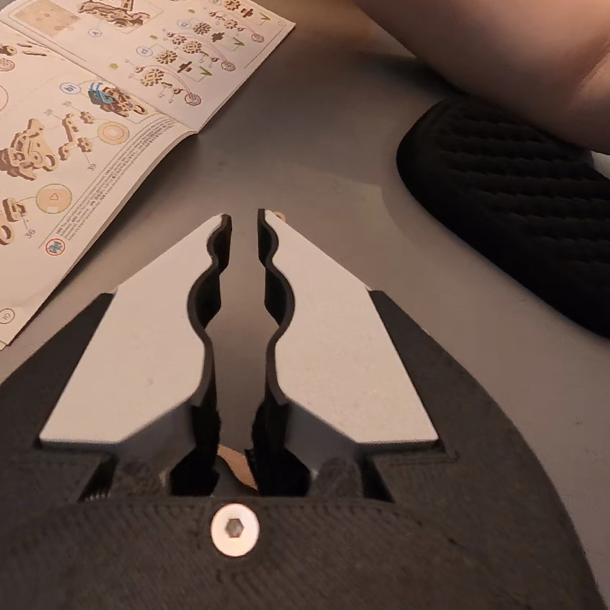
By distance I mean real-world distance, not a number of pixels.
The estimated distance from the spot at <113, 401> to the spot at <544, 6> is 13.6 inches.
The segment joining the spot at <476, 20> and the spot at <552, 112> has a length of 3.5 inches.
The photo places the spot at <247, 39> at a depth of 10.3 inches.
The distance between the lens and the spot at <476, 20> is 10.5 inches.
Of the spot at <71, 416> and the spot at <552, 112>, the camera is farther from the spot at <552, 112>.
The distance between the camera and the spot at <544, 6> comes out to 10.3 inches.
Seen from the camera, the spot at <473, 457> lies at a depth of 2.8 inches.
